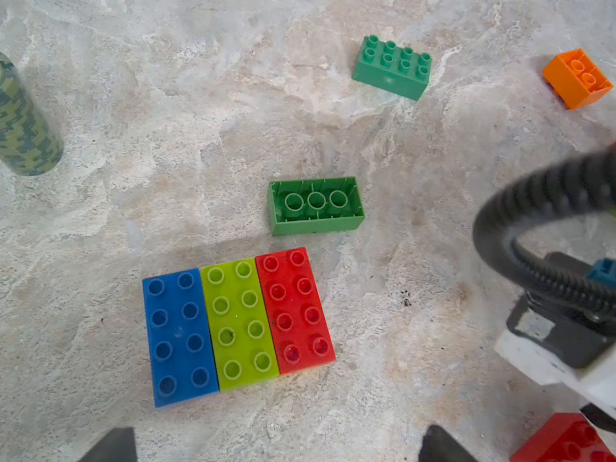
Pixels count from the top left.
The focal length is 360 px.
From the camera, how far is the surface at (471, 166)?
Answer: roughly 311 millimetres
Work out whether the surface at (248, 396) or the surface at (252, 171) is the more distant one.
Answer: the surface at (252, 171)
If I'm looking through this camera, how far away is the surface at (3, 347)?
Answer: roughly 190 millimetres
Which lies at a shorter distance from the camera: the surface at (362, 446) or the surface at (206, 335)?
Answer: the surface at (206, 335)
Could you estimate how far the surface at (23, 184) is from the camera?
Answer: roughly 229 millimetres
